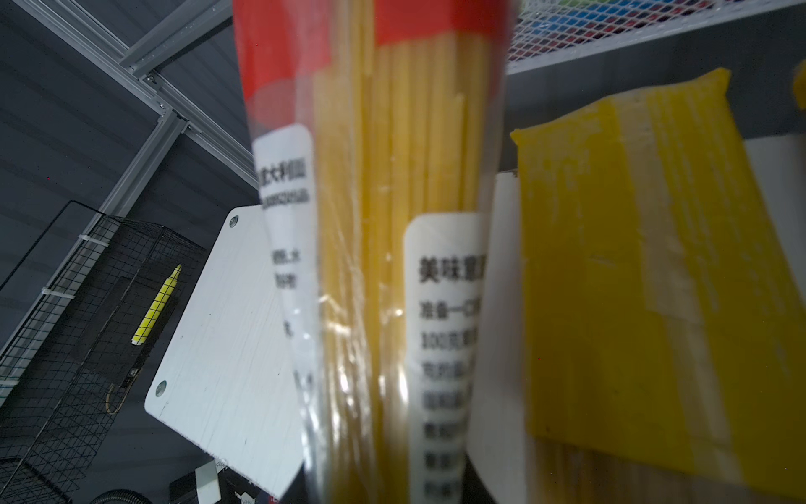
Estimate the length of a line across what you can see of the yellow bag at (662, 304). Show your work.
Physical span ≈ 14.4 cm
Edges: (651, 87), (671, 469)
Apparent span = √((671 − 651)² + (469 − 87)²) = 383 px
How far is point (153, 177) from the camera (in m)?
0.559
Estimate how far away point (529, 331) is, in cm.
11.6
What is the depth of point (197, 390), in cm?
23.2
